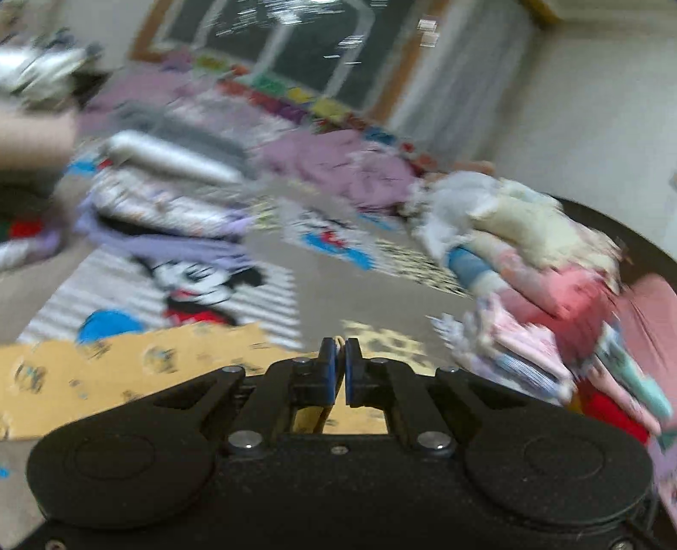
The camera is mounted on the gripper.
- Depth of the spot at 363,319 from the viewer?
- 51.1 centimeters.
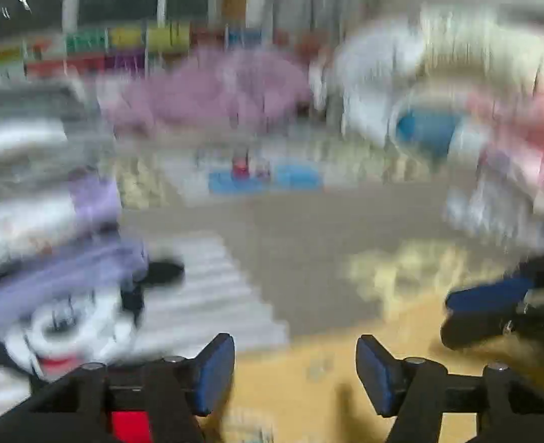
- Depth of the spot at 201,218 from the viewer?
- 35.4 centimeters.
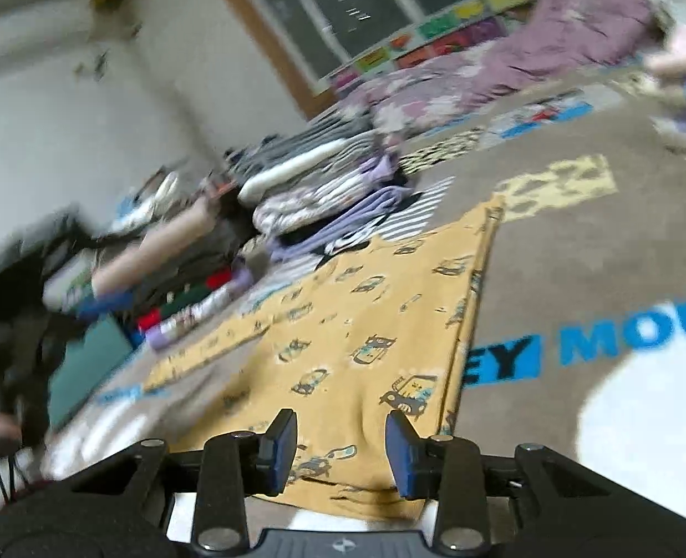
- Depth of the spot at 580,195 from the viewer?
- 32.5 centimeters.
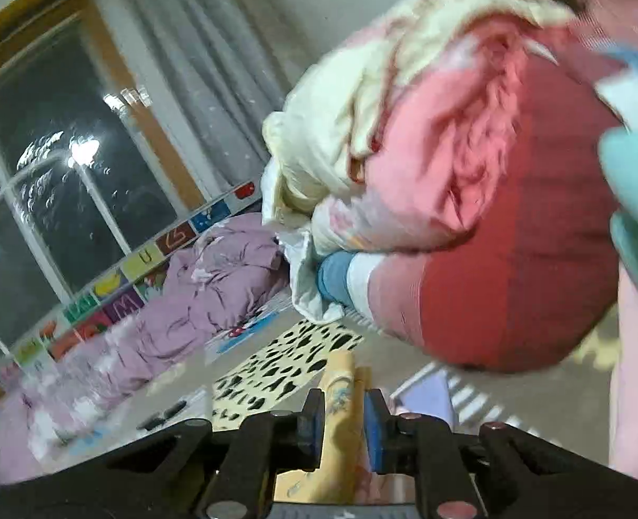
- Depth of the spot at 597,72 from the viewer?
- 24.7 centimeters.
